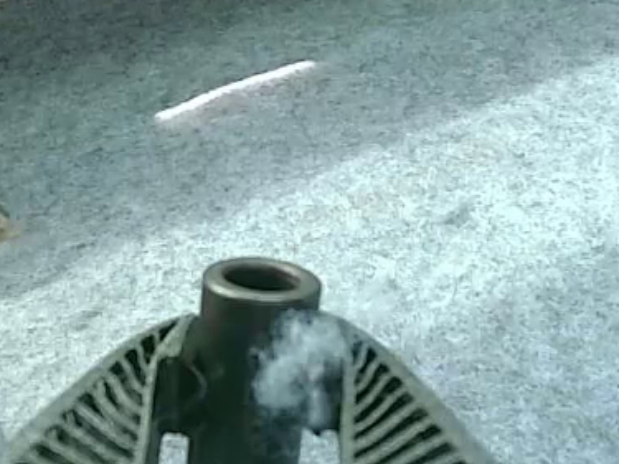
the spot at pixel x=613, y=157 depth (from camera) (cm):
31
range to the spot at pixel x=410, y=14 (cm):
39
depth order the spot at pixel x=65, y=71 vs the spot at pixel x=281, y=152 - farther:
spot at pixel x=65, y=71
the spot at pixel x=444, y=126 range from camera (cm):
33
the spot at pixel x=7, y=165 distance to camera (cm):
33
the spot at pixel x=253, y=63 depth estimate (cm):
37
